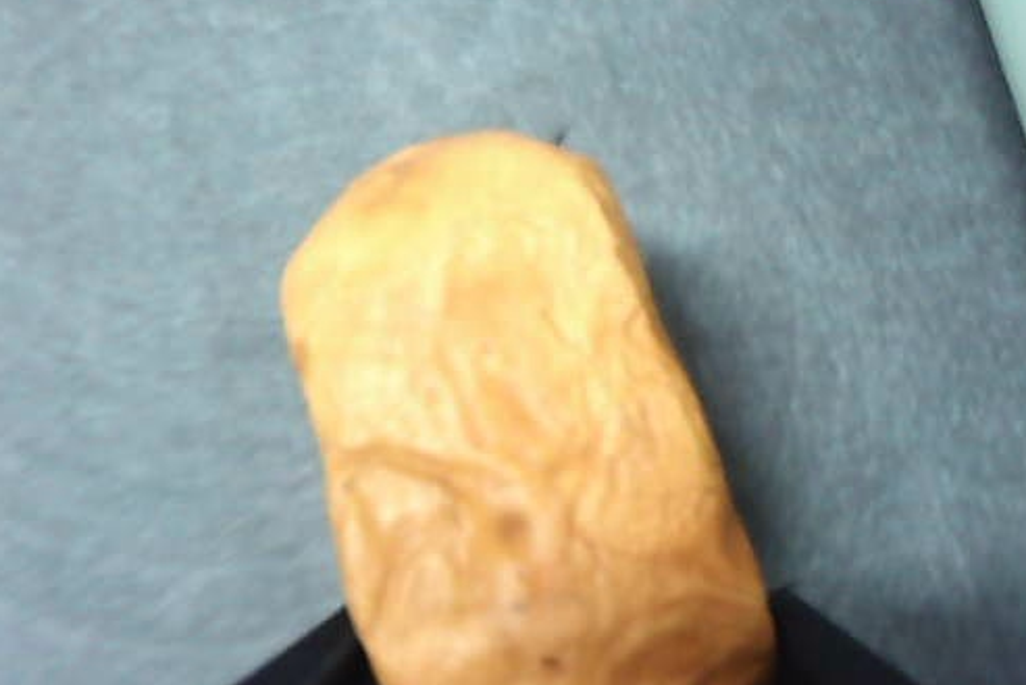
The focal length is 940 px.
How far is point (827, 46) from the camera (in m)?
0.171
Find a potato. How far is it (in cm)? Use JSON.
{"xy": [523, 498], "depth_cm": 9.9}
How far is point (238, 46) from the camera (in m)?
0.168
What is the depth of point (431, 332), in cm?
10.4
